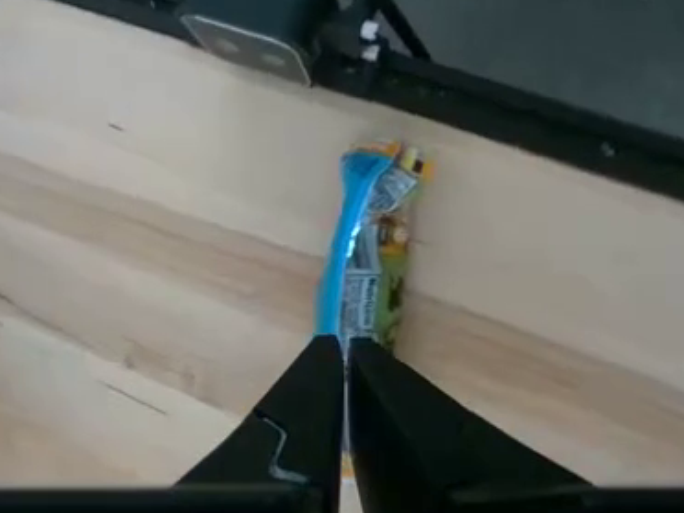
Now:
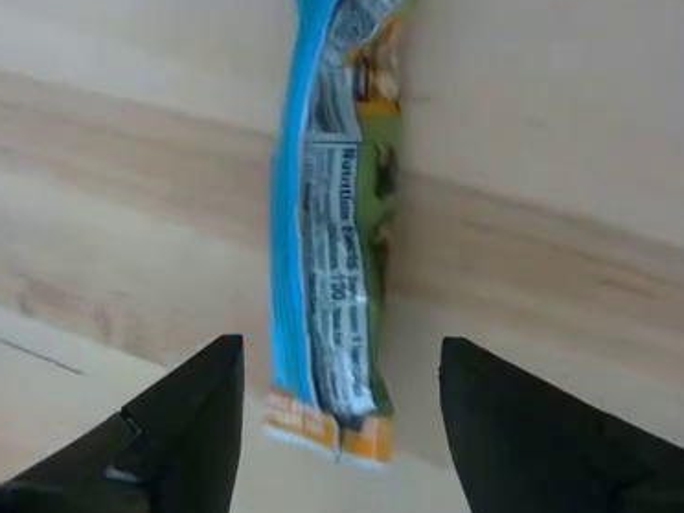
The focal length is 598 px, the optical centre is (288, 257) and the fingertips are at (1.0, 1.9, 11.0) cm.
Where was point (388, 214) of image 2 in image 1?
[396, 321]
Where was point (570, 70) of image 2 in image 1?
[525, 234]
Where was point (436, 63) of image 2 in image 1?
[437, 221]
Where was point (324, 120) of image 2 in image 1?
[357, 260]
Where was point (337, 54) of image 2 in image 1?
[368, 217]
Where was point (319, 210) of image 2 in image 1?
[350, 318]
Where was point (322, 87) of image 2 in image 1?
[357, 239]
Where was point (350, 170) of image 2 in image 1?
[372, 292]
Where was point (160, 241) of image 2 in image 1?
[235, 324]
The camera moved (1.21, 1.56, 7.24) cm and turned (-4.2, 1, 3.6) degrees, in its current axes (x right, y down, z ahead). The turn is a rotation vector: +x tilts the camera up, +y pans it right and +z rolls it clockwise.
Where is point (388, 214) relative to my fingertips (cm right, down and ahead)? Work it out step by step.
In image 1: (396, 321)
Lens distortion: small
With the camera's turn undone = (396, 321) rotated by (4.2, -1, -3.6) degrees = (387, 270)
Parallax in y = 270 - 214 = 56 px
Pixels from centre = 270 - 257 = 13 px
Depth = (focal length · move down - pixels from centre · move ahead) / parallax = (598 · 1.56 - 13 · 7.24) / 56 = (932.88 - 94.12) / 56 = 838.76 / 56 = 15.0 cm
Right of the camera = (x - centre x) · depth / focal length = (388 - 288) · 15.0 / 598 = 2.5 cm
Down from the camera = (y - centre y) · depth / focal length = (214 - 257) · 15.0 / 598 = -1.1 cm
Offset = (right, down, depth) - fingertips = (2.5, -1.1, 15.0) - (1.0, 1.9, 11.0) = (1.5, -3.0, 4.0) cm
Between the fingers? no
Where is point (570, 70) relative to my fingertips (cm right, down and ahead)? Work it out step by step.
In image 1: (525, 234)
Lens distortion: small
With the camera's turn undone = (525, 234) rotated by (4.2, -1, -3.6) degrees = (511, 176)
Parallax in y = 176 - 70 = 106 px
Pixels from centre = 176 - 257 = -81 px
Depth = (focal length · move down - pixels from centre · move ahead) / parallax = (598 · 1.56 - (-81) · 7.24) / 106 = (932.88 - (-586.44)) / 106 = 1519.32 / 106 = 14.3 cm
Right of the camera = (x - centre x) · depth / focal length = (570 - 288) · 14.3 / 598 = 6.7 cm
Down from the camera = (y - centre y) · depth / focal length = (70 - 257) · 14.3 / 598 = -4.5 cm
Offset = (right, down, depth) - fingertips = (6.7, -4.5, 14.3) - (1.0, 1.9, 11.0) = (5.7, -6.4, 3.3) cm
Between the fingers? no
